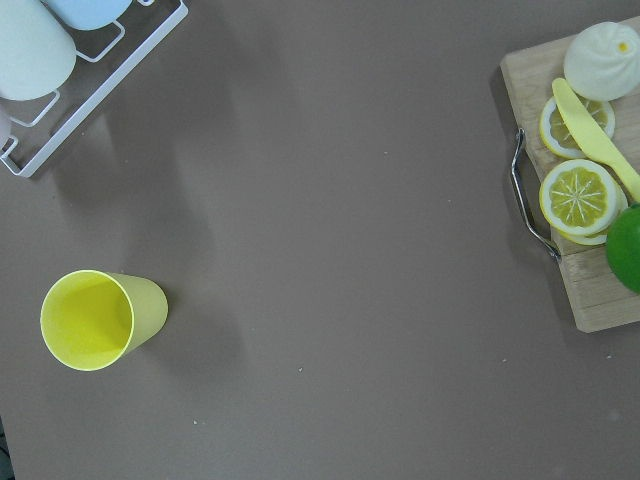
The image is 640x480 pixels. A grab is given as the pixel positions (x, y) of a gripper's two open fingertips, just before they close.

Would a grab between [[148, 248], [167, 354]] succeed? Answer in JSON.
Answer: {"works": false, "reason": "slips"}

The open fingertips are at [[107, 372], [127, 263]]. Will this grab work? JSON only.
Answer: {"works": true}

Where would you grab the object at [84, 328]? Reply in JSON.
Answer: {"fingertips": [[97, 261], [117, 371]]}

